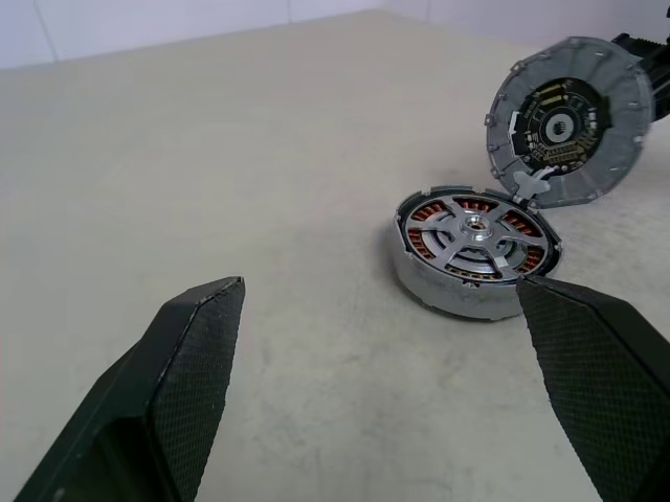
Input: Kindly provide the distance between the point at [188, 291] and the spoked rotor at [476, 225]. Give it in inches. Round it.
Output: Around 7 inches.
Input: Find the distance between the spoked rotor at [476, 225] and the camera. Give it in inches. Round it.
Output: Maybe 9 inches.
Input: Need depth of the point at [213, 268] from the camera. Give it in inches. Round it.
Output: Roughly 9 inches.
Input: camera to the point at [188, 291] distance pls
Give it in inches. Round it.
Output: Somewhere near 4 inches.
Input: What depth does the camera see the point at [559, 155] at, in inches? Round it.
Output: Close to 9 inches.
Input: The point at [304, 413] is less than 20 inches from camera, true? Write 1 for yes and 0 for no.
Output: 1
